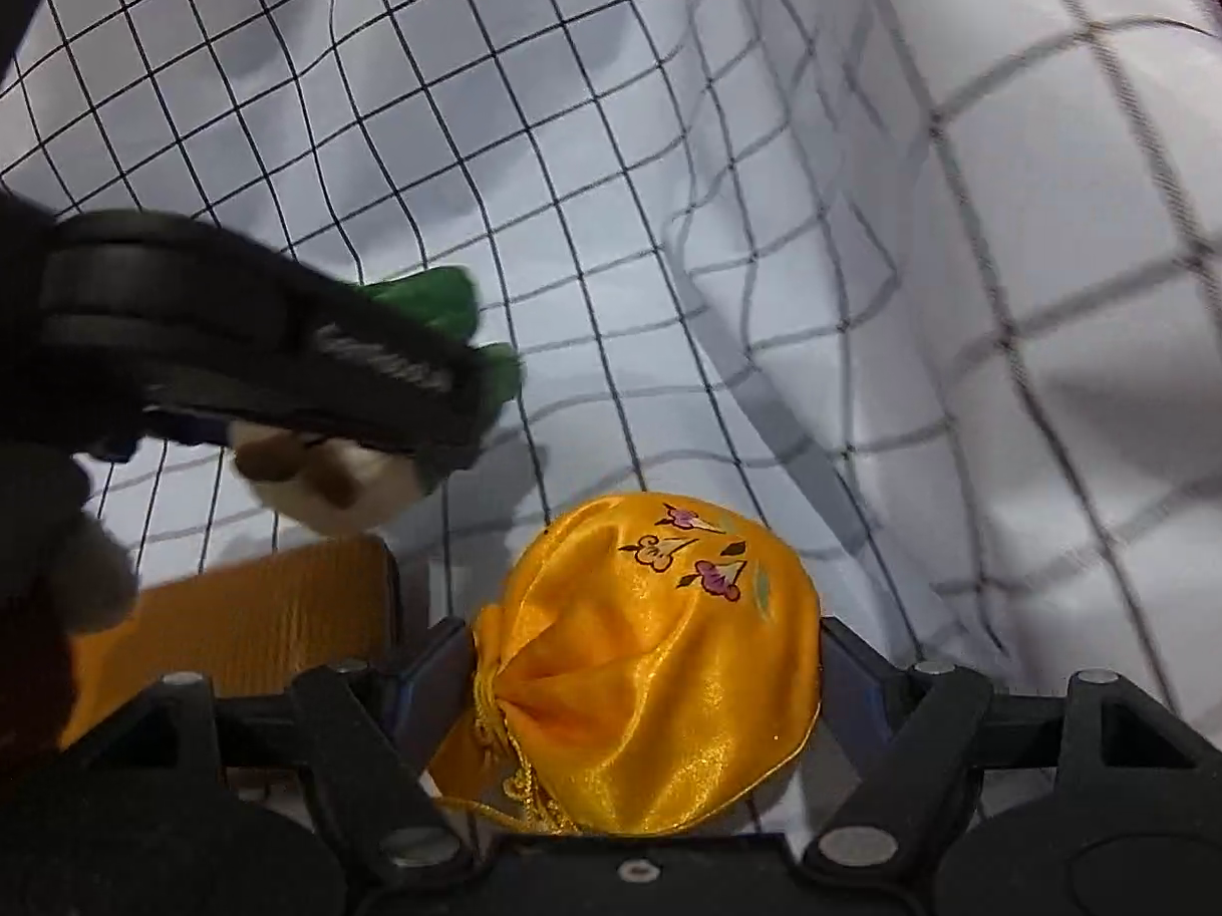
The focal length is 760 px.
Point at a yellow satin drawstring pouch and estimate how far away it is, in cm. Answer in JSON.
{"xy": [649, 646], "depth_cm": 12.1}
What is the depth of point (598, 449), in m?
0.257
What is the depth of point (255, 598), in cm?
21.7
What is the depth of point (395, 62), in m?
0.294
